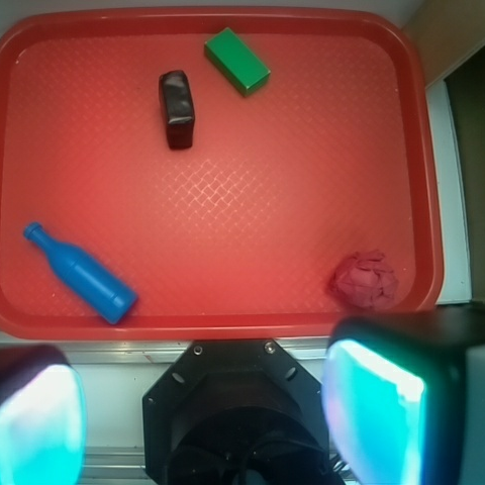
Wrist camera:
width of the black box? Use a full sentence.
Answer: The span of the black box from edge to edge is 2.2 centimeters.
What does the black box measure lengthwise? Use a full sentence.
Answer: Tip to tip, the black box measures about 6.2 centimeters.
Measure the green block at (237, 63) to the black box at (178, 107), straight line. Use a full sentence.
Answer: The estimated distance from the black box to the green block is 8.5 centimeters.
Along the viewing direction, how far away is the green block? Use a full sentence.
Answer: In this image, the depth of the green block is roughly 29.5 centimeters.
